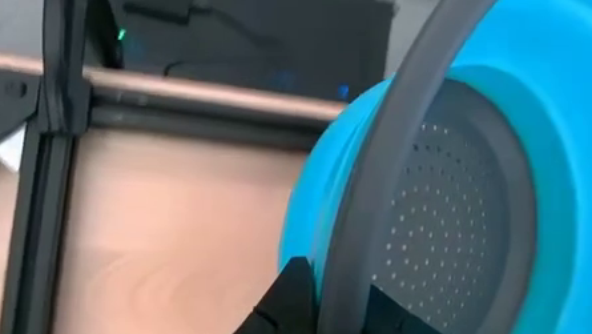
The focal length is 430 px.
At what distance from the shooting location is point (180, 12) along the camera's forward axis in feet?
2.038

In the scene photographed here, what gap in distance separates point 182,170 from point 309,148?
75 mm

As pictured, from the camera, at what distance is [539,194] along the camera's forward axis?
0.189 m

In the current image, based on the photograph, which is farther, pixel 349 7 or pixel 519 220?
pixel 349 7

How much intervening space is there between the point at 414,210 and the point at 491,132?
4.9 cm

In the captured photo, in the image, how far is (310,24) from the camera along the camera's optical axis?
2.164ft

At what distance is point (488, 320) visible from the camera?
18.1 cm

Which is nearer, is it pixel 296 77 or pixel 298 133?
pixel 298 133

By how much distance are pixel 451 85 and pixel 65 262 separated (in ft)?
0.686

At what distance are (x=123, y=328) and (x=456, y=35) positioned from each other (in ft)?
0.722

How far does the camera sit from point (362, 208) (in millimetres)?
74

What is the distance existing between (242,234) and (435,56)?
0.611ft

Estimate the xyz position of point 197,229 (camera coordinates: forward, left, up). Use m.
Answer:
(0.241, 0.056, -0.036)

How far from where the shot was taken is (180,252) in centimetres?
23.7

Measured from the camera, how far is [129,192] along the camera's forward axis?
0.778 ft

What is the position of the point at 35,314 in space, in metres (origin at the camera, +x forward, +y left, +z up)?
(0.203, 0.130, -0.073)

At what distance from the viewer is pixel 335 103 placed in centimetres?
64.9

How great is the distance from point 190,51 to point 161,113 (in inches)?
16.03

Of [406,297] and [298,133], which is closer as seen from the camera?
[406,297]

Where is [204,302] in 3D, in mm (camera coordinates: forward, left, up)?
(235, 52, -76)

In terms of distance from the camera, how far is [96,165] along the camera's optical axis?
236 mm

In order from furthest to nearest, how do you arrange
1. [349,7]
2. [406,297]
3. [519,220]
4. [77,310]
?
[349,7], [77,310], [519,220], [406,297]

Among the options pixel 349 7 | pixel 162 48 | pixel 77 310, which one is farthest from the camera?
pixel 349 7
